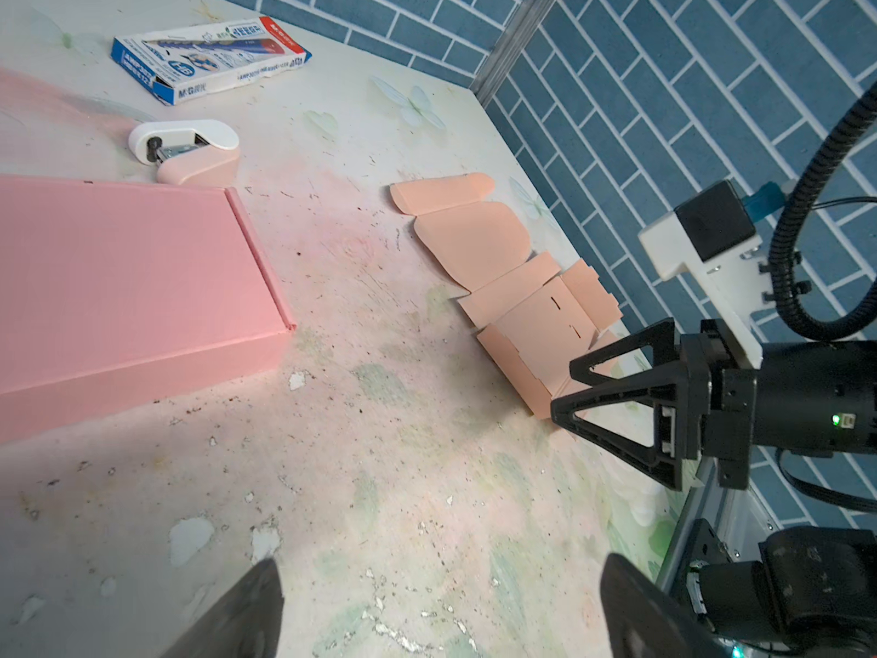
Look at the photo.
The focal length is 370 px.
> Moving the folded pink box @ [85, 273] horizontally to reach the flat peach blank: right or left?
right
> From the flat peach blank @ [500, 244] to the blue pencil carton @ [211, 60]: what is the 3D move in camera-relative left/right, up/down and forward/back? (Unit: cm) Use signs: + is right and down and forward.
-28.0, -10.2, -17.0
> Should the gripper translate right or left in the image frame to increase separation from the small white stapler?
right
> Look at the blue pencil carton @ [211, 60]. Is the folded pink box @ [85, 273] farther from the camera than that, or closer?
closer
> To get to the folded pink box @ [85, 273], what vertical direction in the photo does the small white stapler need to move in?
down
